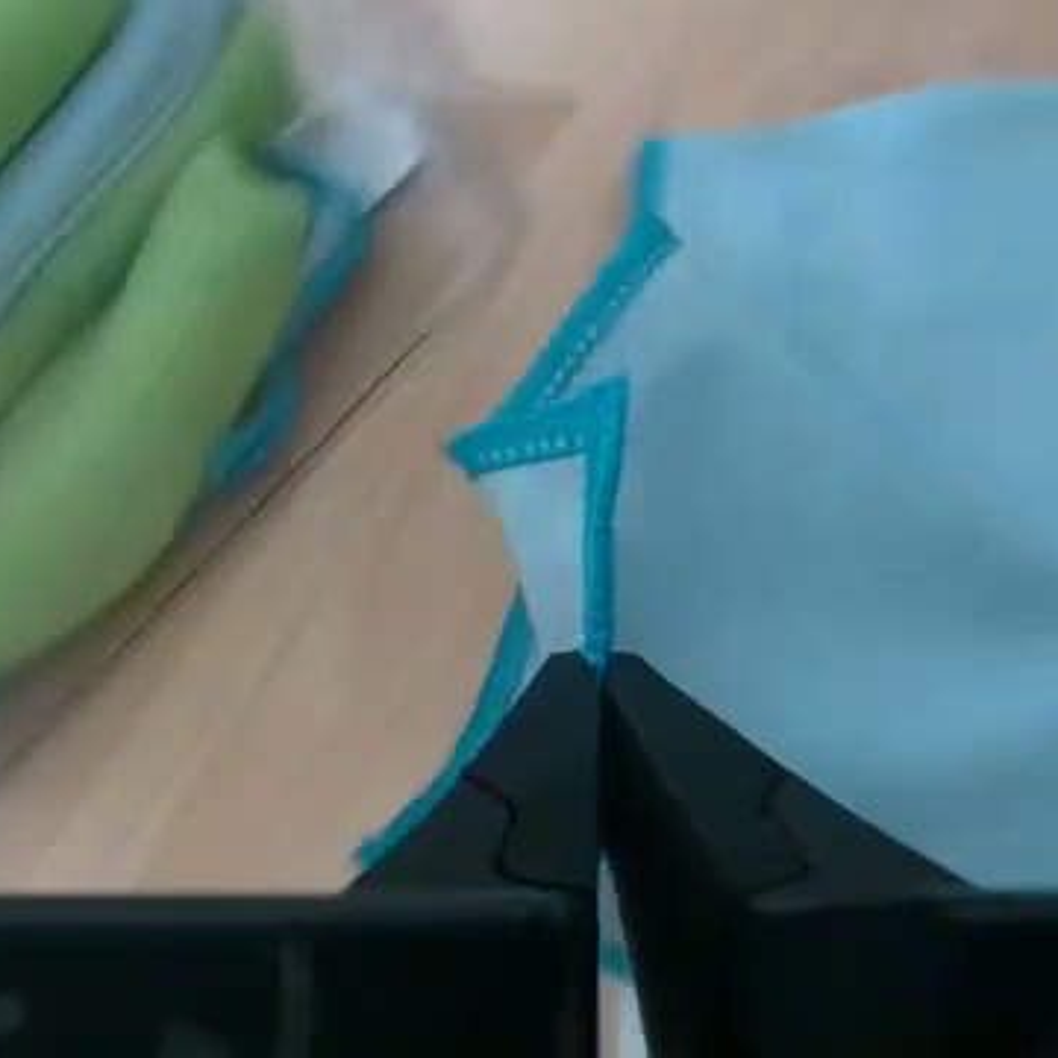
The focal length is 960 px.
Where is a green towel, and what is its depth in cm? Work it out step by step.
Location: (54, 518)
Opposite edges: (11, 414), (169, 541)
Size in pixels = √((169 - 11)² + (541 - 414)²) = 203 px
True size ≈ 4.2 cm
Distance = focal length · true size / size in pixels = 960 · 4.2 / 203 = 19.9 cm
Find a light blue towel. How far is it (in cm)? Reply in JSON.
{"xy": [956, 454], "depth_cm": 15.8}
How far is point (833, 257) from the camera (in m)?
0.182
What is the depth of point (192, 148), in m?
0.203
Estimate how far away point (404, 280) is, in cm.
23.3
